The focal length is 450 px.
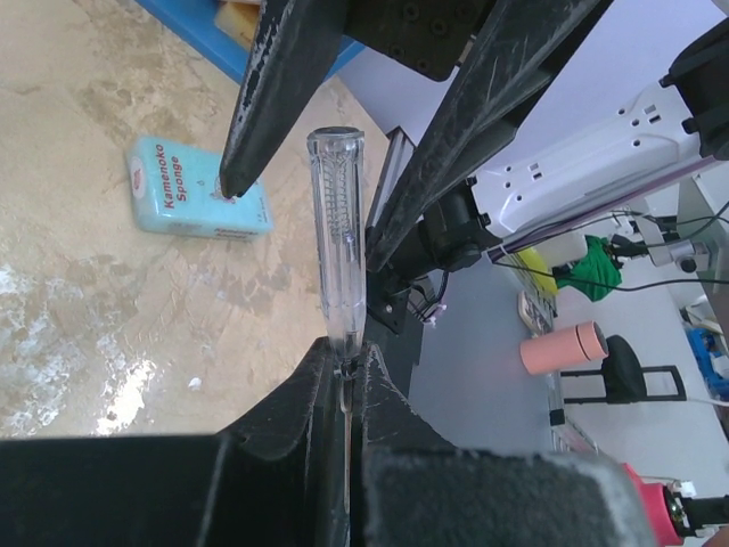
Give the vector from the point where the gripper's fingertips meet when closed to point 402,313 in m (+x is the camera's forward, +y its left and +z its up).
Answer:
(0.399, -0.046, -0.021)

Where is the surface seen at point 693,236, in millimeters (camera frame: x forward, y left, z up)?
(807, -590, 75)

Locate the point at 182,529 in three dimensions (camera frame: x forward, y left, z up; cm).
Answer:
(2.9, 1.3, -1.7)

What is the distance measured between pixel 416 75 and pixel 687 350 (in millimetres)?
2474

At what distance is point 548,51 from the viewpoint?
0.323 feet

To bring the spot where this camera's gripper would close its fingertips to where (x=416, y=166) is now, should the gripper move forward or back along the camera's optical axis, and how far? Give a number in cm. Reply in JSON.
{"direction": "back", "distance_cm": 4.6}

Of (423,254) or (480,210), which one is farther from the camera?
(423,254)

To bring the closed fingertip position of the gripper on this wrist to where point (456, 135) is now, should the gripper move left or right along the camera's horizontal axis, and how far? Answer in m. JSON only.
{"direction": "right", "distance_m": 0.027}

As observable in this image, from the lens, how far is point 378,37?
0.15 m

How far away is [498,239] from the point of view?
18.84 inches

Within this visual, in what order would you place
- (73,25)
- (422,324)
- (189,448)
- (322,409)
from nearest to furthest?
(189,448), (322,409), (73,25), (422,324)

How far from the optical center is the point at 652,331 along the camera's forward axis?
94.33 inches

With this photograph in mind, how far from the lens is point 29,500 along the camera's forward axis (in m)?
0.03

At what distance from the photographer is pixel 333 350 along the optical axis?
0.13 meters

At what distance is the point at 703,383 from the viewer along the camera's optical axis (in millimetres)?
2284

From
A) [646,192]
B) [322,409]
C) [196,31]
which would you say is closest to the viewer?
[322,409]

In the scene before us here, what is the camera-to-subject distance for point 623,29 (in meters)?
0.60

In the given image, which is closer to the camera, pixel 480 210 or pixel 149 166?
pixel 149 166

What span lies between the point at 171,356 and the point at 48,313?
0.08 meters

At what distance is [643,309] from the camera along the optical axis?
244.9 cm

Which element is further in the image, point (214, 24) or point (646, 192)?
point (646, 192)

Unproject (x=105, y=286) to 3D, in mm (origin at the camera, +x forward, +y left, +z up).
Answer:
(295, 179, -6)

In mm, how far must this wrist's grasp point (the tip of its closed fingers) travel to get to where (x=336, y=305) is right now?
36

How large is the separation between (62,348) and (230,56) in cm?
34.9

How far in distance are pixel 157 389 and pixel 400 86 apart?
58.7 cm

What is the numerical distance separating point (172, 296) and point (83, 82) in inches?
7.07

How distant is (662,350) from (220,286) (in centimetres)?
262.6
